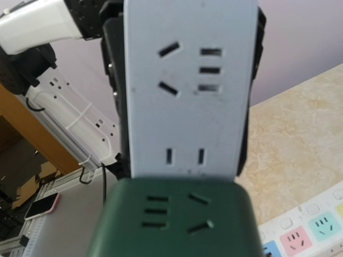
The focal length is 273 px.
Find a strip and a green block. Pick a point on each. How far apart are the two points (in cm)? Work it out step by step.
Strip: at (187, 80), depth ≈ 9.3 cm
Green block: at (177, 219), depth ≈ 8.5 cm
Difference across the image ≈ 4.6 cm
Depth difference = 9.3 − 8.5 = 0.8 cm
Straight-line distance = √(difference across the image² + depth difference²) = √(4.6² + 0.8²) = 4.7 cm
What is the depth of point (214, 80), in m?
0.093
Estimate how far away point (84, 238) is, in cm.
61.2
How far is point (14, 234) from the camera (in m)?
2.292
